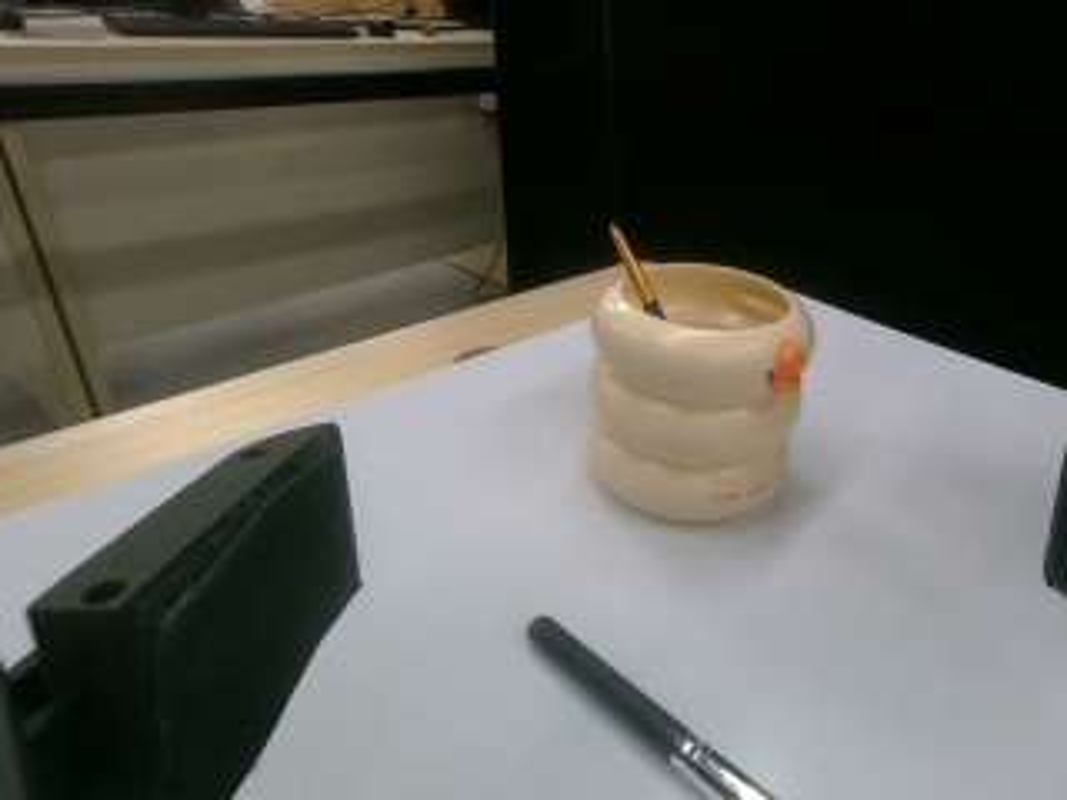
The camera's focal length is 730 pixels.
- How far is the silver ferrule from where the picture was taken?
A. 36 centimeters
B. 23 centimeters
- B. 23 centimeters
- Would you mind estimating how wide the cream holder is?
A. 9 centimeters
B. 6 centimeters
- A. 9 centimeters
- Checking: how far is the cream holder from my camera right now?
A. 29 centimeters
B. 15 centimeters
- A. 29 centimeters
